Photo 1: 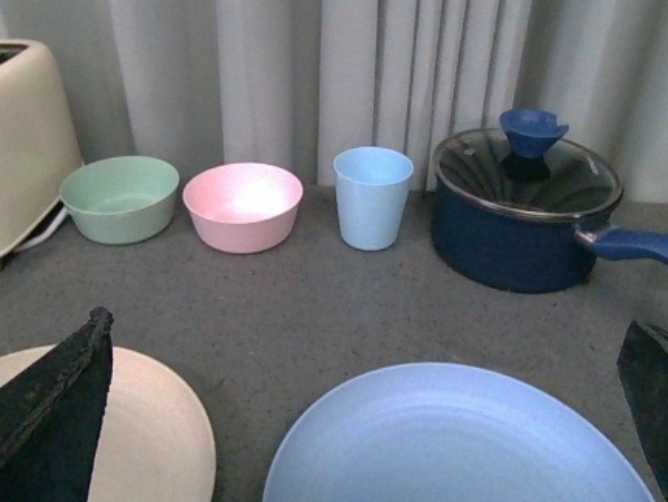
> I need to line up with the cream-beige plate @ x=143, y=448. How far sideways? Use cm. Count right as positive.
-11.5
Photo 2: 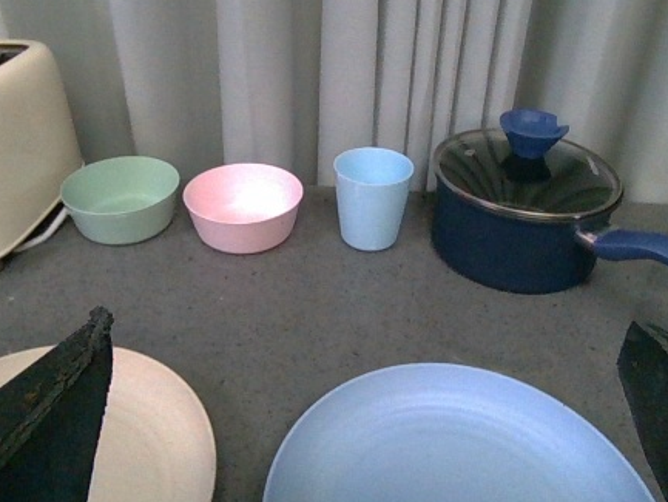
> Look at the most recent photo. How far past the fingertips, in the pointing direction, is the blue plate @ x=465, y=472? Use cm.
17.2
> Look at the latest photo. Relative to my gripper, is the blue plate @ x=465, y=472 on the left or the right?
right
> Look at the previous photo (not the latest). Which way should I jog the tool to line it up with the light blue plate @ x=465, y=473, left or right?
right
